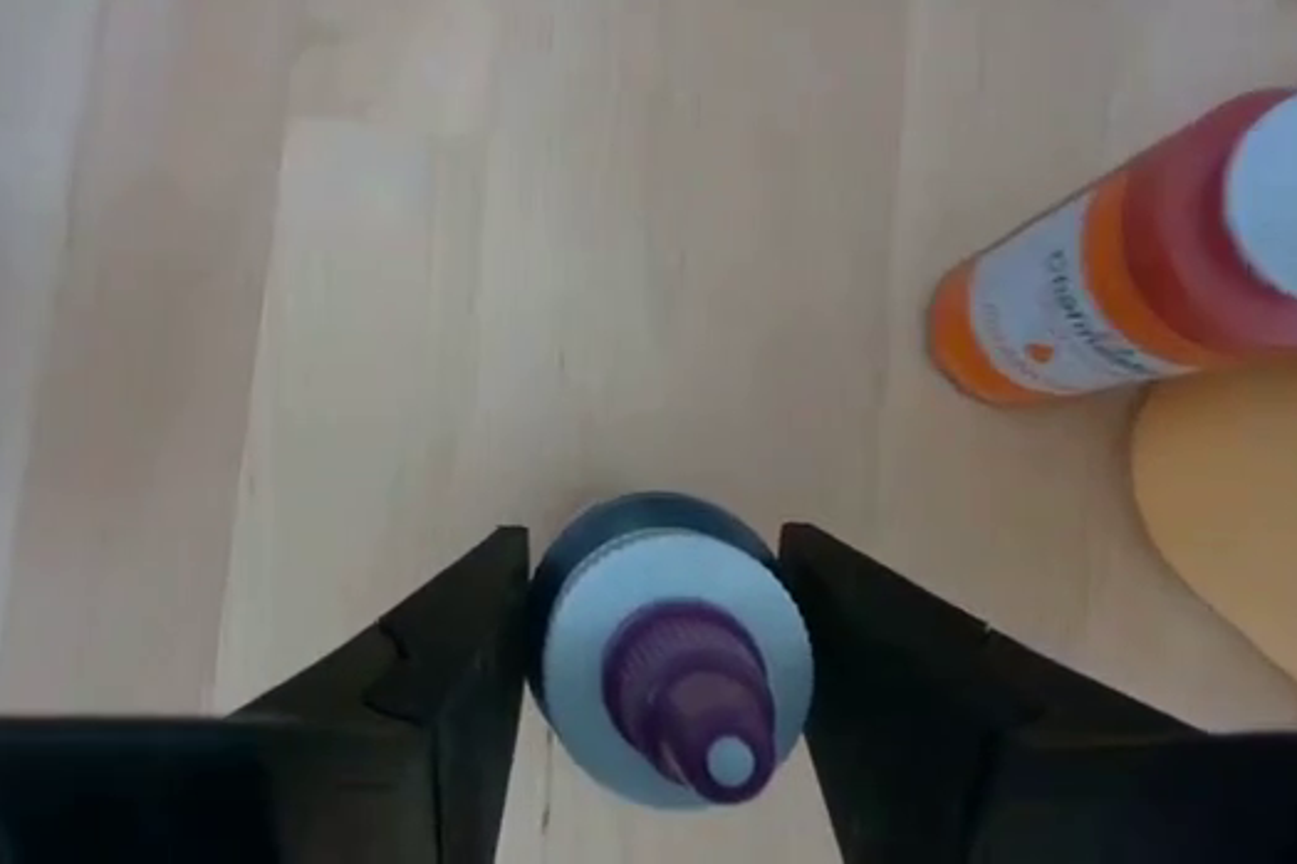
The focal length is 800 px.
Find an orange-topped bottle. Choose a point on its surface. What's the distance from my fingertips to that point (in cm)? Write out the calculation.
Where the fingertips would meet: pixel (655, 568), depth ~ 11.0 cm
Orange-topped bottle: pixel (1186, 271), depth ~ 10.6 cm
Forward = object depth - fingertip depth = 10.6 - 11.0 = -0.4 cm
Right of the fingertips ~ 7.1 cm
Down from the fingertips ~ -4.0 cm
Distance = sqrt(forward**2 + right**2 + down**2) = sqrt((-0.4)**2 + 7.1**2 + (-4.0)**2) = 8.2 cm
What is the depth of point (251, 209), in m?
0.187
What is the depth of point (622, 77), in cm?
19.0
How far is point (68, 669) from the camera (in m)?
0.176
